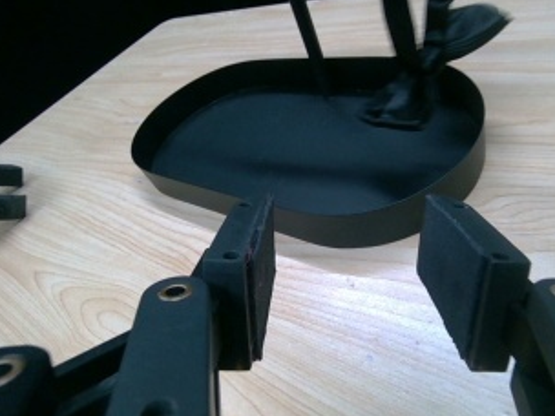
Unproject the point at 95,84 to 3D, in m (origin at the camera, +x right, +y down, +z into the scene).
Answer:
(-0.263, -0.180, 0.605)

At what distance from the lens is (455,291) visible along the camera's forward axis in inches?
3.14

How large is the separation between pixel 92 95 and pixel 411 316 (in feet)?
1.801

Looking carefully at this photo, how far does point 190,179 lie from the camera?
335mm

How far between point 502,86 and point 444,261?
0.245 metres

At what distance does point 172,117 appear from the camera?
40.2 centimetres

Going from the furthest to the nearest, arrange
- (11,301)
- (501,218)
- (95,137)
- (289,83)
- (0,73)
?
(0,73) → (95,137) → (289,83) → (11,301) → (501,218)

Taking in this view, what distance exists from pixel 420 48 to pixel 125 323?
0.241m

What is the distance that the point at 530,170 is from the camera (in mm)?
213

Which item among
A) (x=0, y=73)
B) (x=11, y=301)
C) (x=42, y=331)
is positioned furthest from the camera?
(x=0, y=73)

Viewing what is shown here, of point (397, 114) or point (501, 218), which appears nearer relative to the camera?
point (501, 218)

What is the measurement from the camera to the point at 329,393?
176mm

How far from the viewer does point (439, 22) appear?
212 millimetres

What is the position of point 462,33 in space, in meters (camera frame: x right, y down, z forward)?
(0.103, -0.097, 0.211)

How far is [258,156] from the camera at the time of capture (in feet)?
1.052

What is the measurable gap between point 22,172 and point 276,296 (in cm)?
36.4

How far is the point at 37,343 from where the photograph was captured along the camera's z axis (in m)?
0.271

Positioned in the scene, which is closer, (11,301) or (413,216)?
(413,216)

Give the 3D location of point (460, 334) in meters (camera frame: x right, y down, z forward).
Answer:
(0.037, 0.026, 0.077)

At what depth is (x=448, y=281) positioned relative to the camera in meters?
0.084

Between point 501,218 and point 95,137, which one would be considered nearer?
point 501,218

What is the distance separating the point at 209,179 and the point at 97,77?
41.4 centimetres

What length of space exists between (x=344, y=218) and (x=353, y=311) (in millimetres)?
48
